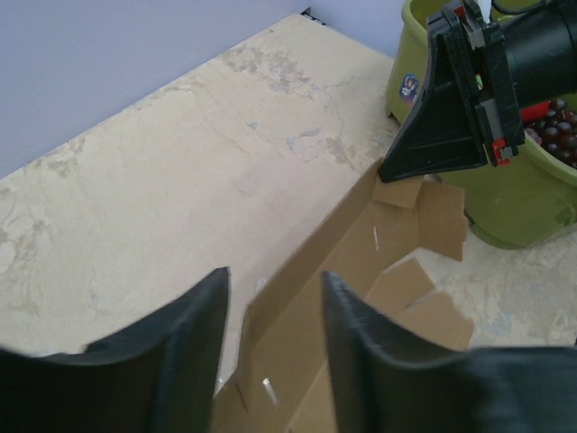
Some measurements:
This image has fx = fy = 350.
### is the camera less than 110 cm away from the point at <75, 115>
Yes.

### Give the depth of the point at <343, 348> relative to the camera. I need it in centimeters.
9.2 cm.

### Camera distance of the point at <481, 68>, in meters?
0.216 m.

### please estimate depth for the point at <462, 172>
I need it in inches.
18.1 in.

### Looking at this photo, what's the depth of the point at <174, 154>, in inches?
20.5 in.

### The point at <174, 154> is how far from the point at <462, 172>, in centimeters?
40.6 cm.

